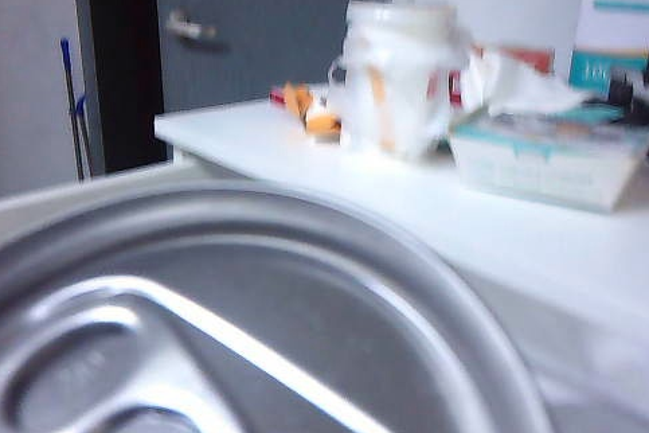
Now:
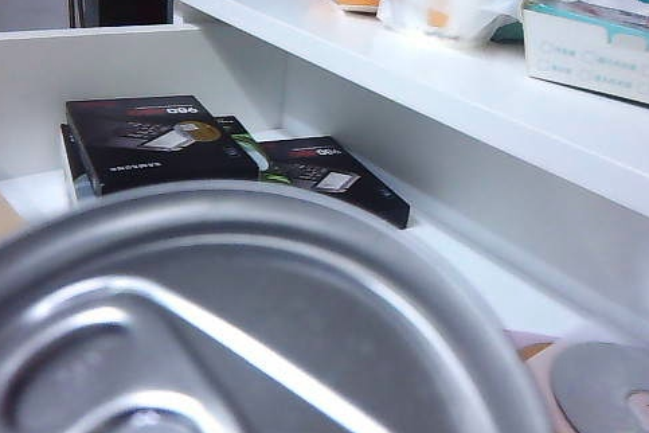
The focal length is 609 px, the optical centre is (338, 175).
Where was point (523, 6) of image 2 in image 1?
[450, 131]
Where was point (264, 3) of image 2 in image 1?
[246, 143]
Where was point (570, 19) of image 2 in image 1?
[486, 140]
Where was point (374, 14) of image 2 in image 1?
[337, 142]
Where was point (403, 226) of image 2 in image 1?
hidden
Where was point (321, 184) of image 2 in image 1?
hidden
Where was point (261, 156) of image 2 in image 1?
hidden
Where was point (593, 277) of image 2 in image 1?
[548, 345]
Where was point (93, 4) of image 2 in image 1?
[96, 126]
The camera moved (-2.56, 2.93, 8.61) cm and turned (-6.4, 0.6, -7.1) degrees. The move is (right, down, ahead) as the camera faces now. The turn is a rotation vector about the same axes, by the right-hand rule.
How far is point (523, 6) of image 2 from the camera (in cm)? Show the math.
In image 1: (450, 131)
Lens distortion: small
With the camera's turn undone = (450, 131) rotated by (6.4, -0.6, 7.1) degrees = (454, 76)
Parallax in y = 76 − 6 = 70 px
Pixels from centre = 76 − 175 = -99 px
Depth = (focal length × move down − pixels from centre × move ahead) / parallax = (609 × 2.93 − (-99) × 8.61) / 70 = (1784.37 − (-852.39)) / 70 = 2636.76 / 70 = 37.7 cm
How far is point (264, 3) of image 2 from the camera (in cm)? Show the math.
In image 1: (246, 143)
Lens distortion: small
With the camera's turn undone = (246, 143) rotated by (6.4, -0.6, 7.1) degrees = (247, 62)
Parallax in y = 62 − 3 = 59 px
Pixels from centre = 62 − 175 = -113 px
Depth = (focal length × move down − pixels from centre × move ahead) / parallax = (609 × 2.93 − (-113) × 8.61) / 59 = (1784.37 − (-972.93)) / 59 = 2757.3 / 59 = 46.7 cm
